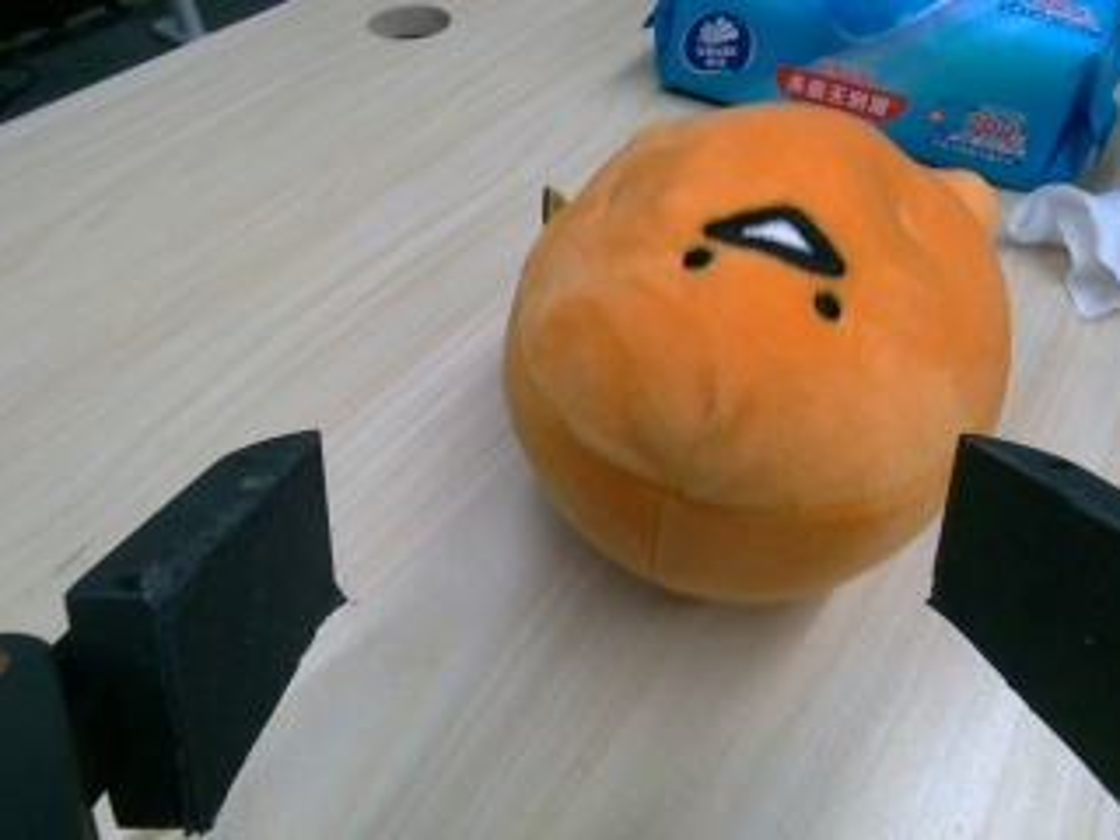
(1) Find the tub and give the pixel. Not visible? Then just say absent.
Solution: absent
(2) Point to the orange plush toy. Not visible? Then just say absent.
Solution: (761, 341)
